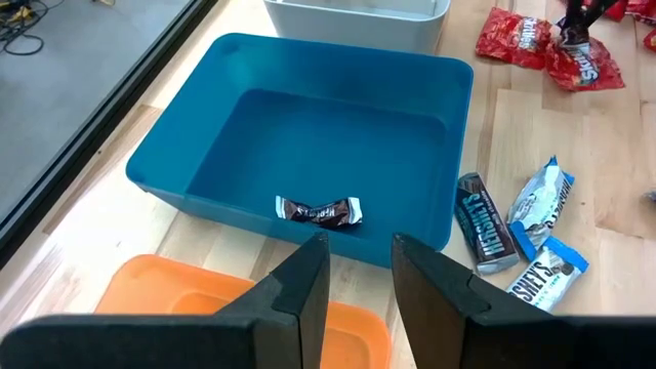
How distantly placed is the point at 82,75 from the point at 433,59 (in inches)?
85.62

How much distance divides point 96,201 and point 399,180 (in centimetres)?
30.2

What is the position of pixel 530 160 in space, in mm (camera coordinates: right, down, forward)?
(186, -26, 307)

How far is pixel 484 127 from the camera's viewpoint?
331mm

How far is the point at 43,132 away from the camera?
161.5 centimetres

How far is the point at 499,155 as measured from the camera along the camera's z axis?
12.33 inches

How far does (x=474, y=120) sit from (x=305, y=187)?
183 millimetres

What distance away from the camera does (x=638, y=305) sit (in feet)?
0.783

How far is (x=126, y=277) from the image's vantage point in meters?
0.222

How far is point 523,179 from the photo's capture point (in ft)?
0.976

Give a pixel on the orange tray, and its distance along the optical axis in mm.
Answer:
(205, 297), 272 mm

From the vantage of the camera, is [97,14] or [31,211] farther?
[97,14]

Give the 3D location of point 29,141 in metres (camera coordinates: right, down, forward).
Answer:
(-1.460, -0.222, 1.591)

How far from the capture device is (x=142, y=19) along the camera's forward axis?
2040mm

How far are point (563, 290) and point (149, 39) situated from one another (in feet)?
7.507

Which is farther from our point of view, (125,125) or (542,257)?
(125,125)

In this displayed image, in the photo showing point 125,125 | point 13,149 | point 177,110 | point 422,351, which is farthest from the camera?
point 13,149

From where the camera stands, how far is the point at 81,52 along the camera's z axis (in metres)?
1.925

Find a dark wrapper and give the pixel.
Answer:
[319,211]
